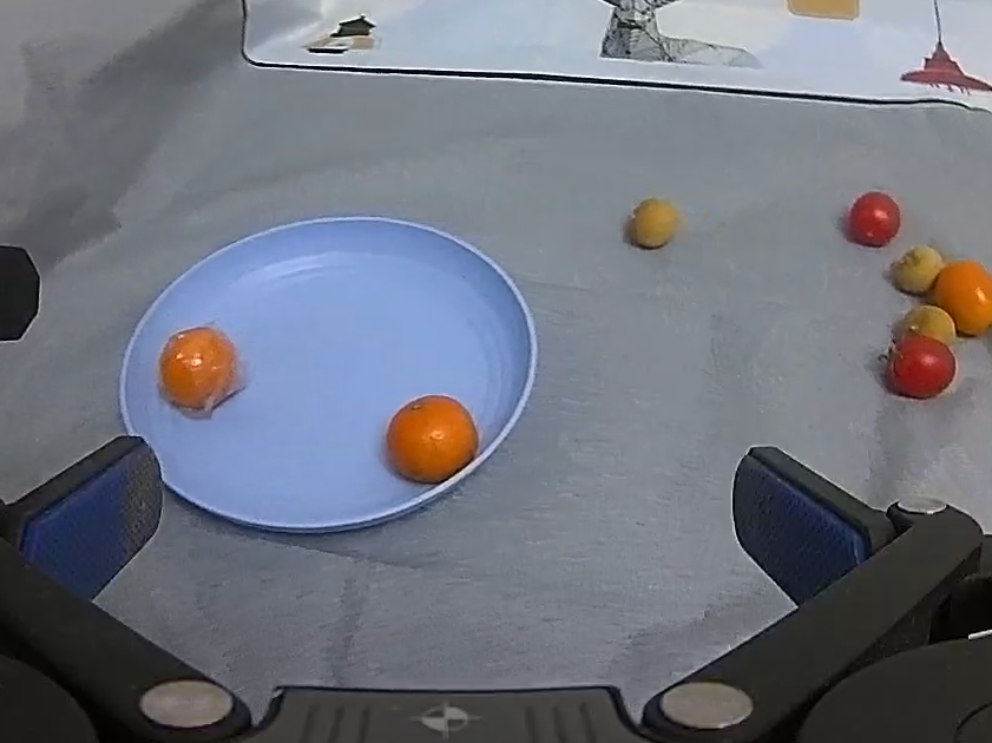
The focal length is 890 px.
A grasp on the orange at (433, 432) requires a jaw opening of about 0.039 m.
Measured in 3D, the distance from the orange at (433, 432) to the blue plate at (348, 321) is 0.107 m.
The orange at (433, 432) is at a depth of 0.361 m.
